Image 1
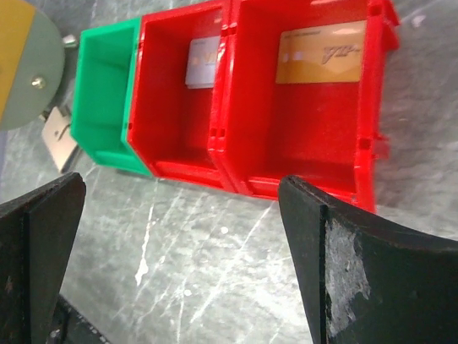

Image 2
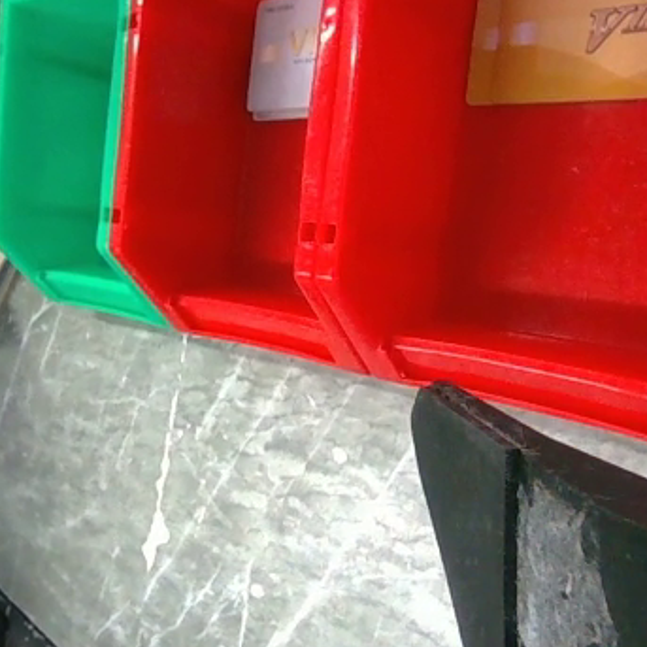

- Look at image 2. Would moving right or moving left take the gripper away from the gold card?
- left
